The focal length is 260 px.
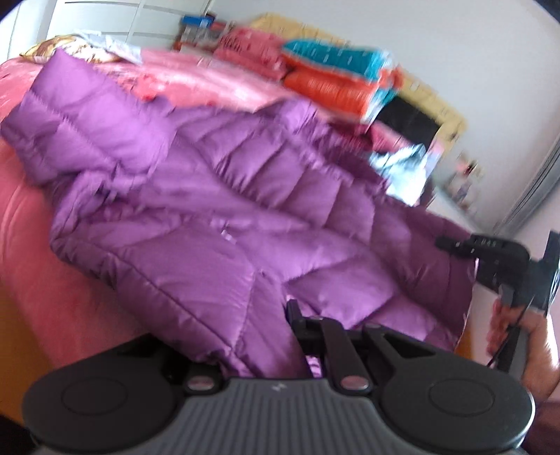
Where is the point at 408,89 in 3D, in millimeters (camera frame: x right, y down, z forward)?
(892, -1070, 1418)

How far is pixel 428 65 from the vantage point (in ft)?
4.239

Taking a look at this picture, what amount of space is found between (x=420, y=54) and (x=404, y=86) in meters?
0.321

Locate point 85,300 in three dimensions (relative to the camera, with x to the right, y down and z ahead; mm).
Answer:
(-161, 46, 171)

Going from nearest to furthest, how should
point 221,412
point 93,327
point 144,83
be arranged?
point 221,412, point 93,327, point 144,83

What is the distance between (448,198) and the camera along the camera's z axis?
1.510 metres

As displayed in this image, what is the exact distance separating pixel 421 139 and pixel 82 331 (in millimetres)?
1642

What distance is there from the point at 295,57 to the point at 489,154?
1.476m

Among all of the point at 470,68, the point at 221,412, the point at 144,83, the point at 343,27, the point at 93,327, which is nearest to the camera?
the point at 221,412

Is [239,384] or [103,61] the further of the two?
[103,61]

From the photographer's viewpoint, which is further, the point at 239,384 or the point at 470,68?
the point at 470,68

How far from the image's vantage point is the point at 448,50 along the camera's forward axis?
1.147 metres

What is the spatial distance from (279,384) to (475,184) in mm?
2072

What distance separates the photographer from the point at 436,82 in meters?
1.320

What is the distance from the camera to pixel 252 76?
1309 millimetres

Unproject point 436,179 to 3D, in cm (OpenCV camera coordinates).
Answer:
(115.3, -47.8, 163.7)

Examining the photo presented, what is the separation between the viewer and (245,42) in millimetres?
1374

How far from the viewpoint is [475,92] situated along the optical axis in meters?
1.193

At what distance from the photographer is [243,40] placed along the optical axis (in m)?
1.378

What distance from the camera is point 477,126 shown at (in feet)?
4.271

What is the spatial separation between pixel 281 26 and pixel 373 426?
2.388 m

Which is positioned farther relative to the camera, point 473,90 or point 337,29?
point 337,29

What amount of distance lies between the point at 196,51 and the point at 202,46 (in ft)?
0.219
